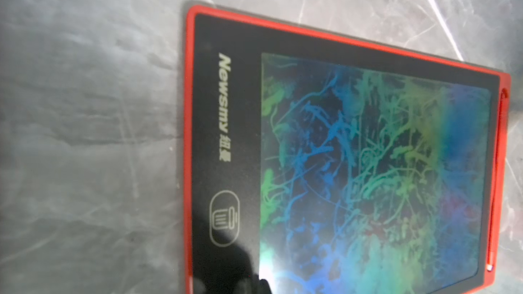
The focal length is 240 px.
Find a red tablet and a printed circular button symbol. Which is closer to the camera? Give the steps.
Red tablet: at (345, 137), depth ≈ 11.5 cm
Printed circular button symbol: at (223, 206), depth ≈ 9.2 cm
Compare the depths: 9.2 < 11.5
Closer: printed circular button symbol
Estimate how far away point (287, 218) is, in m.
0.104
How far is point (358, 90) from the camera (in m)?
0.116
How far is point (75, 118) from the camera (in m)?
0.076
